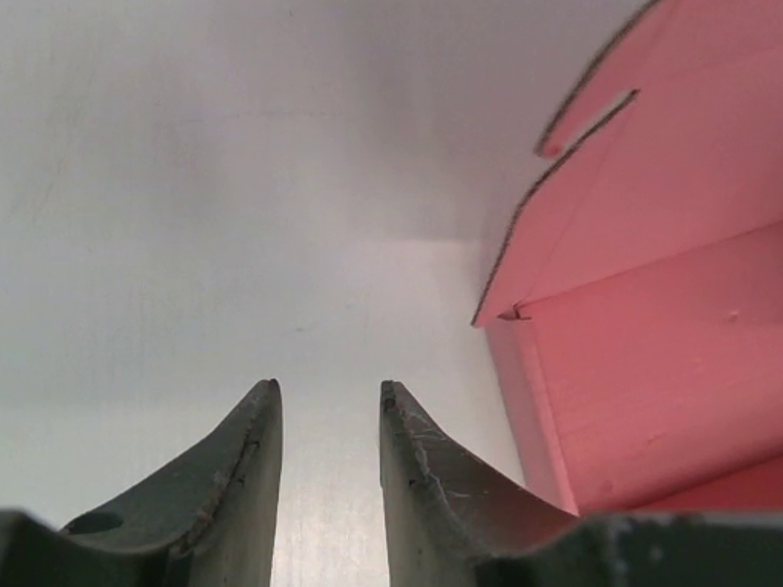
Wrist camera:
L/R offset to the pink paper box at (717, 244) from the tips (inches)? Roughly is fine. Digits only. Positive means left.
-5

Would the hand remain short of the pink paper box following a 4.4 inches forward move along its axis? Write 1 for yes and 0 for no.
0

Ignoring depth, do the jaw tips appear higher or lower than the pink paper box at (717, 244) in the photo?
lower

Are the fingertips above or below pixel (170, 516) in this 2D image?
above

